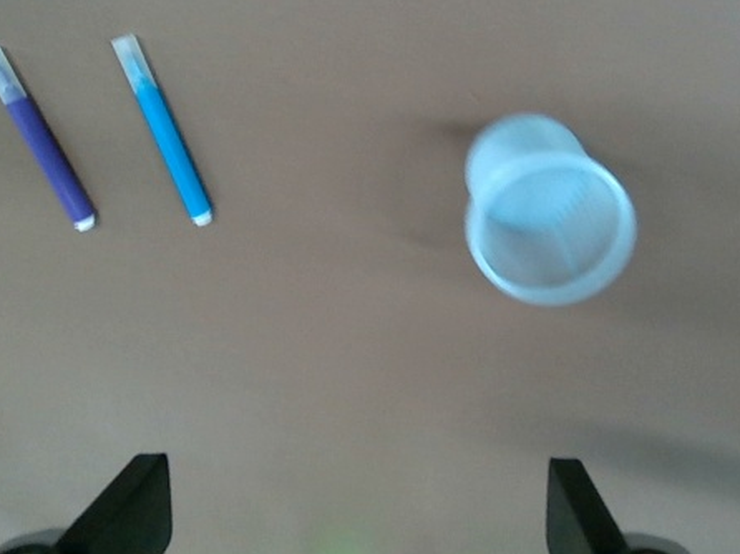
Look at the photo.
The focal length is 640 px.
Which direction, right or left, would a robot push the blue cup at x=550, y=228 to get it to the blue marker at x=161, y=130? Answer: Left
Is advancing the gripper 40cm too little to take its fingertips up to the blue cup at x=550, y=228? Write 1 for yes and 0 for no. Answer: 0
In screen terms, is the blue cup at x=550, y=228 up or down from the blue marker at x=161, y=130? Answer: Down
